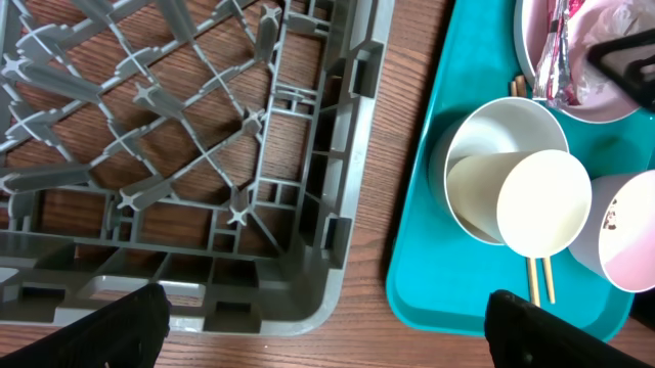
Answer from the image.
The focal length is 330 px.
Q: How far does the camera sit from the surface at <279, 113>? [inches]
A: 9.9 inches, roughly.
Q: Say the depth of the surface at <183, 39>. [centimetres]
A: Roughly 22.2 centimetres from the viewpoint.
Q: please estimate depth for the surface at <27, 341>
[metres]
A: 0.241 metres.
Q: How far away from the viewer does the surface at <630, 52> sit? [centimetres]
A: Maybe 26.3 centimetres.
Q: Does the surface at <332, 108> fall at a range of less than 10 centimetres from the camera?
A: No
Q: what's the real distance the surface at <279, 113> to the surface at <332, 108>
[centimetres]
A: 5.0 centimetres
